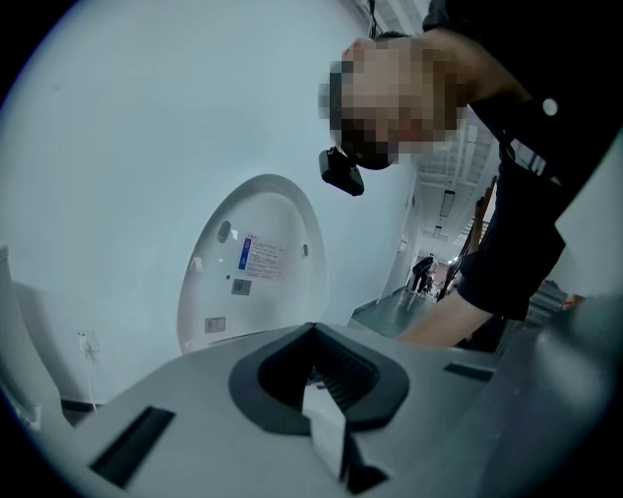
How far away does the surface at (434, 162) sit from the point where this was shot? Looks like 183.3 centimetres.
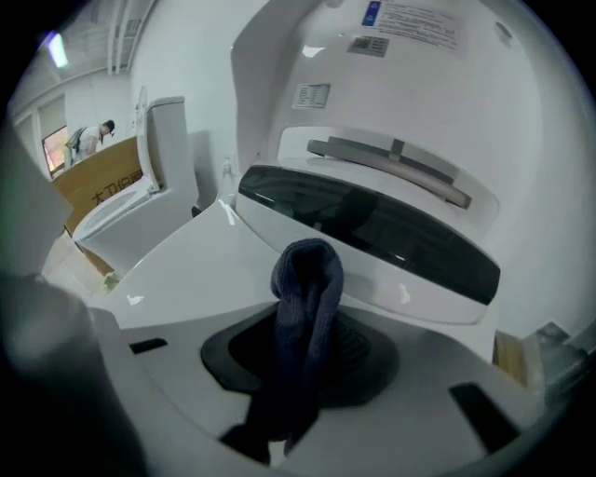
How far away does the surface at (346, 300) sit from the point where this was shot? Looks like 11.0 centimetres.
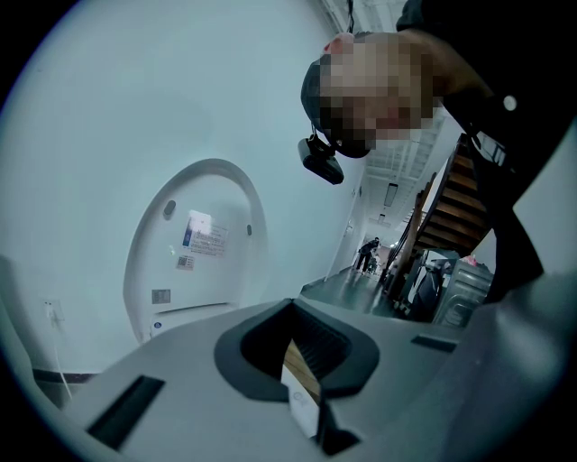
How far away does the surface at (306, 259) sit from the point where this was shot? Looks like 120.7 centimetres.
